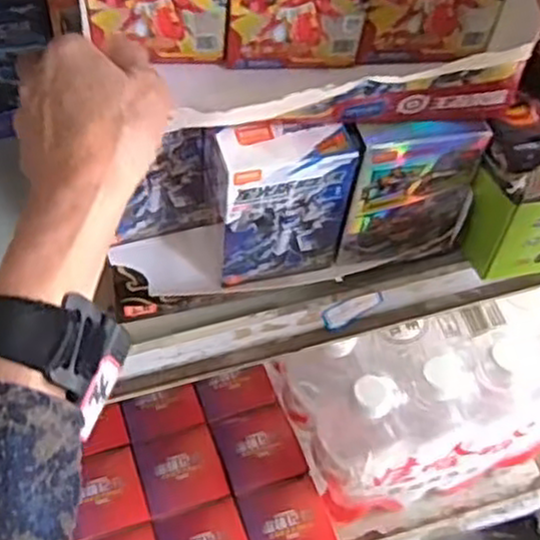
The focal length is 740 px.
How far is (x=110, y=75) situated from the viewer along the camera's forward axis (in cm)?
31.4

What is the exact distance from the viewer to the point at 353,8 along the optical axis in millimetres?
389

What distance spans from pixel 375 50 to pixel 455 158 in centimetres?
7.6

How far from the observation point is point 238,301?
1.447 feet

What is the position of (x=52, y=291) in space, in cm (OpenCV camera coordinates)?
(-8.1, 0.8, 26.9)

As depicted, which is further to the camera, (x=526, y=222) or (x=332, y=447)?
(x=332, y=447)

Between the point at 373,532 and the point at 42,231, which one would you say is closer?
the point at 42,231

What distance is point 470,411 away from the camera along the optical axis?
661mm

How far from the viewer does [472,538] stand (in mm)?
899

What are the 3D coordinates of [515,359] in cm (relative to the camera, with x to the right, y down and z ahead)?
(21.0, 7.6, 66.5)

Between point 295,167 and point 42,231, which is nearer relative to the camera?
point 42,231

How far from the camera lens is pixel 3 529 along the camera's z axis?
23.2 cm

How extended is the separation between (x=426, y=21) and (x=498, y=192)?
0.103m

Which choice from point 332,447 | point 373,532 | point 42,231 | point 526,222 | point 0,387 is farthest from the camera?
point 373,532

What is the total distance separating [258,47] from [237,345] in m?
0.177

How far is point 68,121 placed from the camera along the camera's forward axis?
30.2cm

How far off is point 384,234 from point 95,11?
8.38 inches

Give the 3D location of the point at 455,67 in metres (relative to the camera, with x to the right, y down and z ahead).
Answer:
(0.090, -0.100, 0.369)

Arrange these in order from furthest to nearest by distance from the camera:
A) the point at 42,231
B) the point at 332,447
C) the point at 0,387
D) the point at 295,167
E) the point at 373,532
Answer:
the point at 373,532 > the point at 332,447 > the point at 295,167 > the point at 42,231 > the point at 0,387

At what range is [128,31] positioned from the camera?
0.388 metres

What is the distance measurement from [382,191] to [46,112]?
197 millimetres

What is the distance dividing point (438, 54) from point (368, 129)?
0.071m

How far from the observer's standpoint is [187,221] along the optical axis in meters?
0.477
